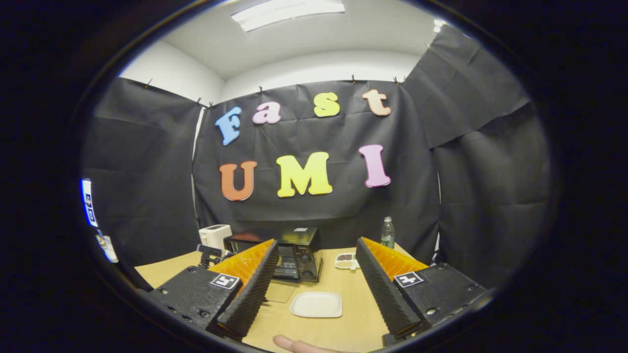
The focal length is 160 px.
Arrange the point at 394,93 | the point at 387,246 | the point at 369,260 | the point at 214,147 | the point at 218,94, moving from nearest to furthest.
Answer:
the point at 369,260 → the point at 387,246 → the point at 394,93 → the point at 214,147 → the point at 218,94

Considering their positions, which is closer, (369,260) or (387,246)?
(369,260)

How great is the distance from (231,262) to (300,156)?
0.968 metres

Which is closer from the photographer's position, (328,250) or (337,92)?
(328,250)

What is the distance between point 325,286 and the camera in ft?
1.421

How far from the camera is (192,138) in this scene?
99.7cm

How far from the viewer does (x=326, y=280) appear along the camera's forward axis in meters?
0.473

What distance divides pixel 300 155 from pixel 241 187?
50.2cm

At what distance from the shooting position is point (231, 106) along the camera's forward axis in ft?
3.693

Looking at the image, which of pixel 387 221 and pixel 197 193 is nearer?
pixel 387 221

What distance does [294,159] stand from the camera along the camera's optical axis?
103.0 centimetres

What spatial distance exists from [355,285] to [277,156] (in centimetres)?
96.1

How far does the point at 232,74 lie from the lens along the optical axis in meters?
1.483

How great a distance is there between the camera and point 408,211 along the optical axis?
0.843 meters

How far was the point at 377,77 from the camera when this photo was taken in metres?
1.090

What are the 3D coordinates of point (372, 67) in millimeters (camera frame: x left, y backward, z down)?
(-616, -1180, -1374)

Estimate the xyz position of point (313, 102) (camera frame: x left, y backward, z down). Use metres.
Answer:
(0.015, -1.057, -0.670)

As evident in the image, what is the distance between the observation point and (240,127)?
1104mm

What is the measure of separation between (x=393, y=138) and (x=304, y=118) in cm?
64.3

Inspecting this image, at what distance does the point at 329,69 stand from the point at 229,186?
1609 mm

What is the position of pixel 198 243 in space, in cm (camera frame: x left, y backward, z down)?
(100.6, -94.2, 62.5)

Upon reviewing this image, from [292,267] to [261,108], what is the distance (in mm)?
1251

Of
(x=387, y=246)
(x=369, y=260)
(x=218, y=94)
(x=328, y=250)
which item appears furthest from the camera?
(x=218, y=94)
